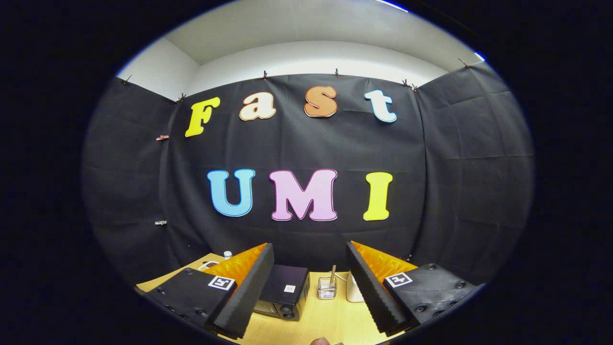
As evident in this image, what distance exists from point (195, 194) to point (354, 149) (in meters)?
1.077

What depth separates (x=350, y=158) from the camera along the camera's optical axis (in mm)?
850

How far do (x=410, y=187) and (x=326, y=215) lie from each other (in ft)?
1.821

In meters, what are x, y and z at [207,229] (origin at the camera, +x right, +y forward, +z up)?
(-0.703, 0.839, -0.391)

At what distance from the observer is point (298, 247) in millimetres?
830

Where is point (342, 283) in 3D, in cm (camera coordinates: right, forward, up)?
(14.5, 56.3, -55.7)

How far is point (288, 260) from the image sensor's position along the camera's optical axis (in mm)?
827

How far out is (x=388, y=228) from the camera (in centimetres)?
82.0

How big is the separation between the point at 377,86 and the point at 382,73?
306 millimetres

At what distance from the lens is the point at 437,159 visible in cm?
75.5

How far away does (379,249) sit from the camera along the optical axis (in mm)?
812

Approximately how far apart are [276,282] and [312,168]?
653 mm

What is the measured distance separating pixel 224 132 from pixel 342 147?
2.472ft

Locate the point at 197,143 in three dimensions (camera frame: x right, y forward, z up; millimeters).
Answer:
(-811, 879, 292)

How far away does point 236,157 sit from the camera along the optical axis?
0.867 m

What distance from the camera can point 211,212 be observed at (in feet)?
2.815

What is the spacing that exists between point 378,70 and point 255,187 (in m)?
1.462

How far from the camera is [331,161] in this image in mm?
851
